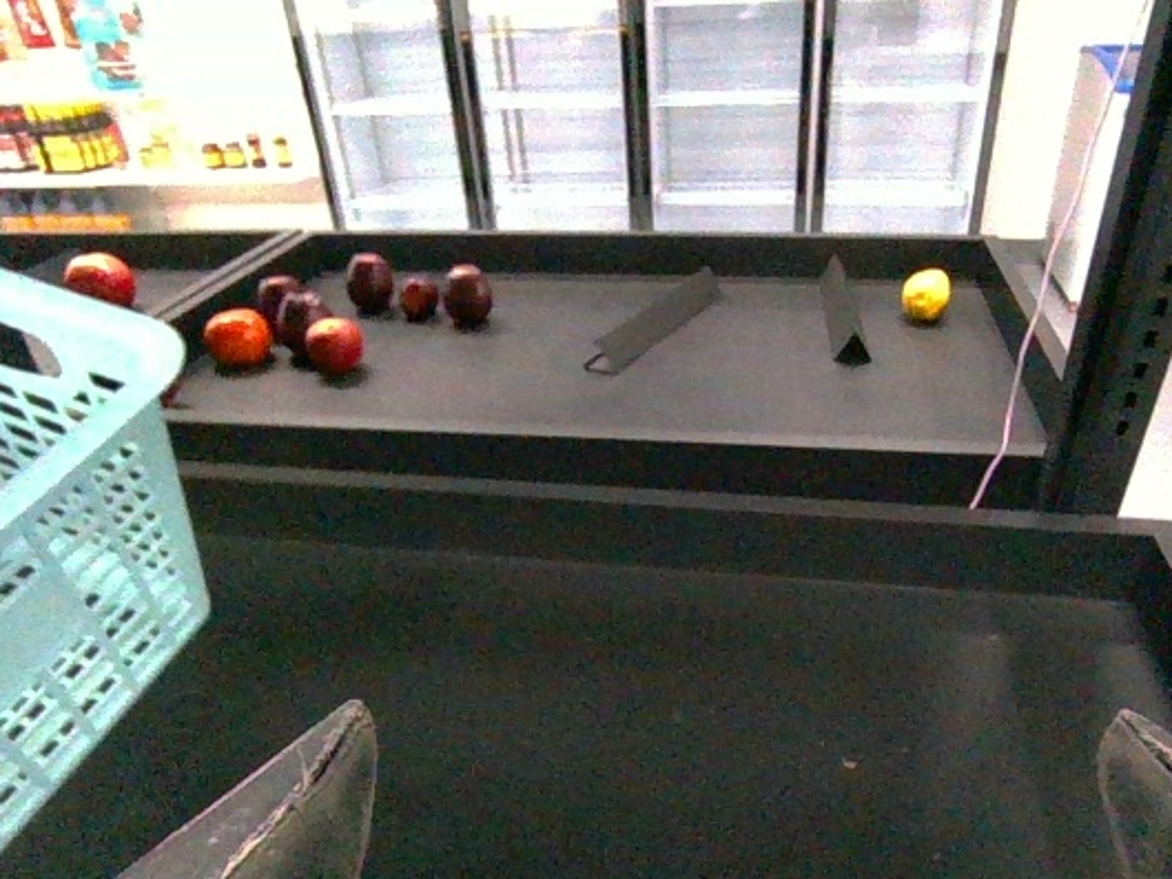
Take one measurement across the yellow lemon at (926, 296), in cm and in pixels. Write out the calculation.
True span ≈ 8.2 cm
Opposite edges: (926, 269), (926, 324)
Span in pixels = 324 − 269 = 55 px
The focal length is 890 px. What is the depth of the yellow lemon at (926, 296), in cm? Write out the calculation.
Depth = focal length × true span ÷ span in pixels = 890 × 8.2 ÷ 55 = 132.7 cm
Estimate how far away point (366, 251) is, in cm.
155.9
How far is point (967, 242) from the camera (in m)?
1.43
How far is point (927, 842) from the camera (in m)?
0.57
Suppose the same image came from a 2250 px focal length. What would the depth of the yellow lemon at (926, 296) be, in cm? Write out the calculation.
Depth = focal length × true span ÷ span in pixels = 2250 × 8.2 ÷ 55 = 335.5 cm
